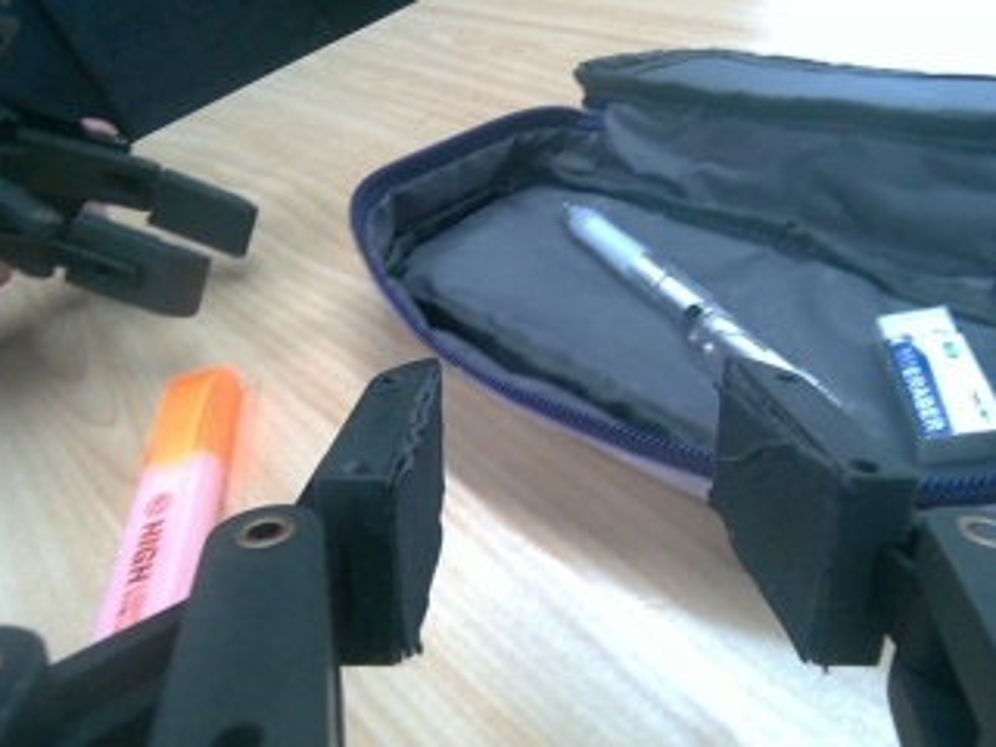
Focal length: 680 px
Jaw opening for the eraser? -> approx. 0.8 inches
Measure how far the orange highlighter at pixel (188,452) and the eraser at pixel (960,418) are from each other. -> approx. 8.2 inches
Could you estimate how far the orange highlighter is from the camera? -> approx. 8.1 inches
